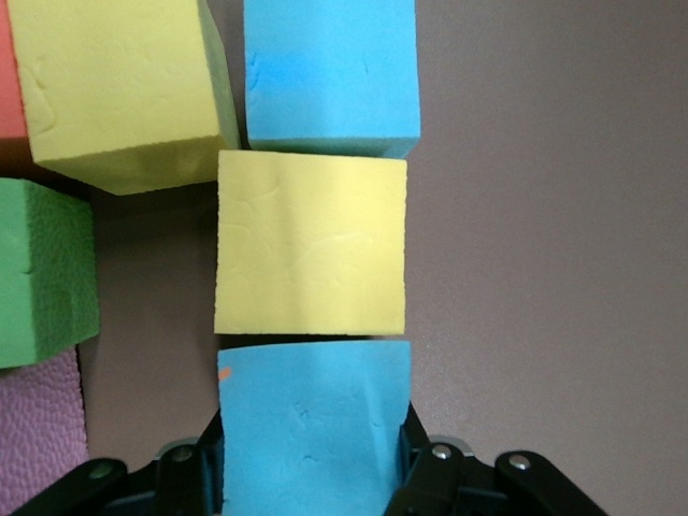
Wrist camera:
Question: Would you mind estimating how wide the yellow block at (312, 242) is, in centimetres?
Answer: 6.0 cm

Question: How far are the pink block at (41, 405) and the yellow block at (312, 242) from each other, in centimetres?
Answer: 12.2 cm

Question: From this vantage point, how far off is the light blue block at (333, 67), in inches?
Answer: 5.5 in

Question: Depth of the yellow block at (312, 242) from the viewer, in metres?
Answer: 0.136 m

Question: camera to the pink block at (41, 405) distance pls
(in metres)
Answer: 0.155 m

